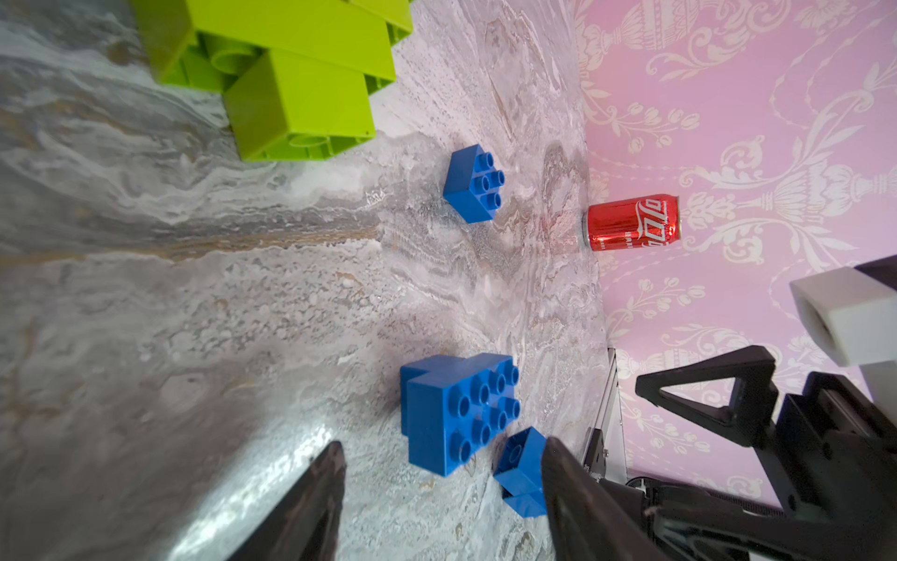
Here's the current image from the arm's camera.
1. The lime-green lego staircase sits toward which compass direction, west or east, if this photo was taken with the camera level and looking north?
west
2. Going from the bottom of the image toward the top, which do you get to later: the small blue brick located at column 518, row 474 or the lime-green lego staircase?
the lime-green lego staircase
3. If a box is put right beside the lime-green lego staircase on its right-hand side in the picture, is it horizontally closer to the square blue lego brick located at column 474, row 180 than the lime-green lego staircase is?
yes
4. Which of the small blue brick located at column 518, row 474 or the lime-green lego staircase could the wrist camera touch with a longer straight move?
the small blue brick
